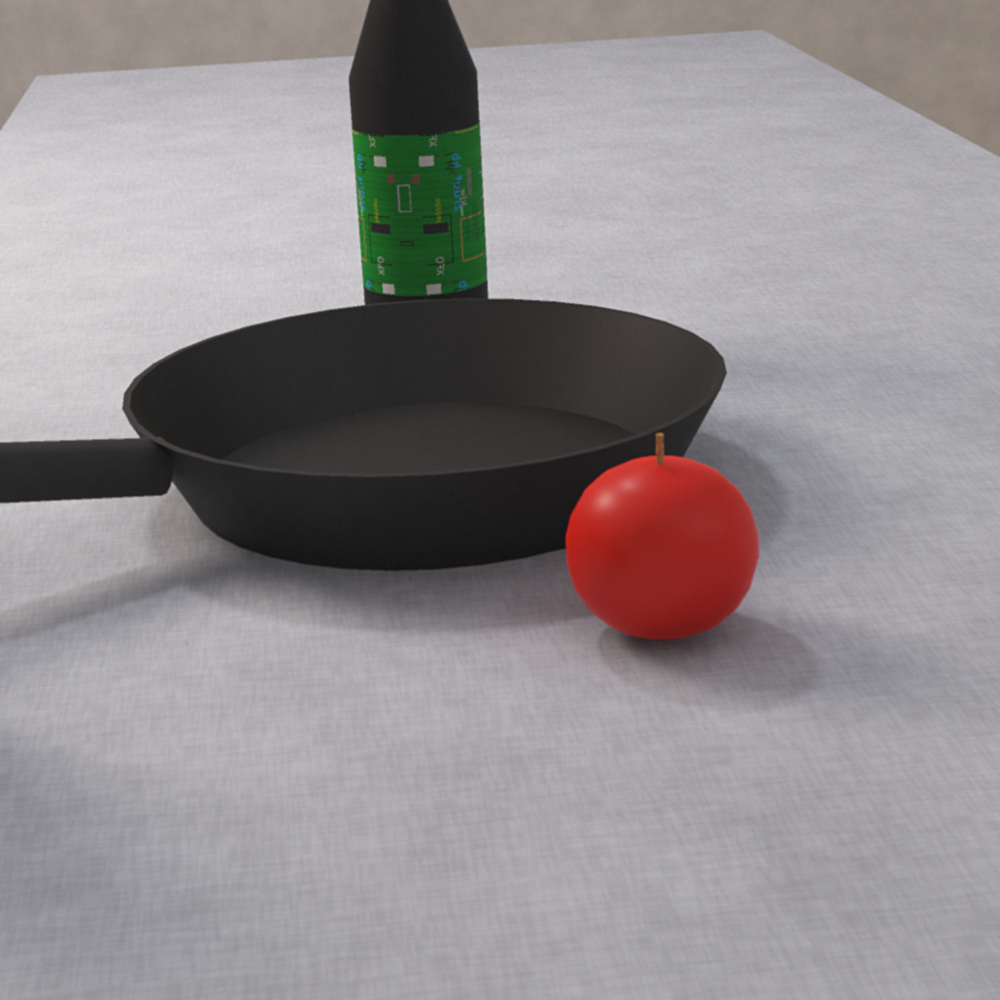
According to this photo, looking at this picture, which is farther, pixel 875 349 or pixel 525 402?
pixel 875 349

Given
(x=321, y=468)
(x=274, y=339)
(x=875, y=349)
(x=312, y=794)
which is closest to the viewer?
(x=312, y=794)

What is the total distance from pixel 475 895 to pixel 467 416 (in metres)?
0.394

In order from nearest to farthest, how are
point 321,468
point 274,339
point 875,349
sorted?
point 321,468, point 274,339, point 875,349

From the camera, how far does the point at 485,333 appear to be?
92.9cm

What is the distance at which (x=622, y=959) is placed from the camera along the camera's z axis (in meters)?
0.506

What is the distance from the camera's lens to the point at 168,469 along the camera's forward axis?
76.2 centimetres

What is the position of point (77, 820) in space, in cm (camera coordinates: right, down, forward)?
(-12.0, 9.1, 58.6)

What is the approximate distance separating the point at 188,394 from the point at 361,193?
154mm

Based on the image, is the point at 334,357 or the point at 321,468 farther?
the point at 334,357

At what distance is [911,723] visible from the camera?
61.8cm

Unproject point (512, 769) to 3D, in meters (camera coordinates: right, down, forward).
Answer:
(0.004, 0.079, 0.602)

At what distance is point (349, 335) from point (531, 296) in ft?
0.678

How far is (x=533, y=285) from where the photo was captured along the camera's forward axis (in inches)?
44.65

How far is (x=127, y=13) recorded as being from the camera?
329.8cm

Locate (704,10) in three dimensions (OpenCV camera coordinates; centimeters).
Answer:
(33.0, -78.9, 332.8)

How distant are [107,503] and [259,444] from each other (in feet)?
0.257

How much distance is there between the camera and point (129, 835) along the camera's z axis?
576 mm

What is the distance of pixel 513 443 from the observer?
0.868 meters

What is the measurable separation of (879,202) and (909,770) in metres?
0.756

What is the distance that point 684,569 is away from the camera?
2.135ft

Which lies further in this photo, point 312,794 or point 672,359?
point 672,359

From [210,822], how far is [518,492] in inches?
7.70
